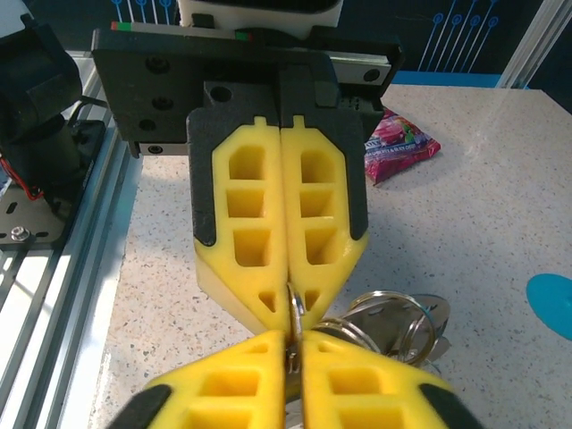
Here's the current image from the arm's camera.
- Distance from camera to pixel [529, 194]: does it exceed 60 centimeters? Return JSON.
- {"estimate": false}
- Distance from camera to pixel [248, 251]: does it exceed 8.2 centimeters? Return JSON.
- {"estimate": true}
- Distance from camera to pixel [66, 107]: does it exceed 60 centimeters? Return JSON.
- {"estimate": false}
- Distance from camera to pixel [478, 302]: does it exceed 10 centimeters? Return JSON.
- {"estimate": true}
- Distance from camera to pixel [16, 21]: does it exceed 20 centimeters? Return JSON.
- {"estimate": true}
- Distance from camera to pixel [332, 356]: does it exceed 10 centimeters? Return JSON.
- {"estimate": false}
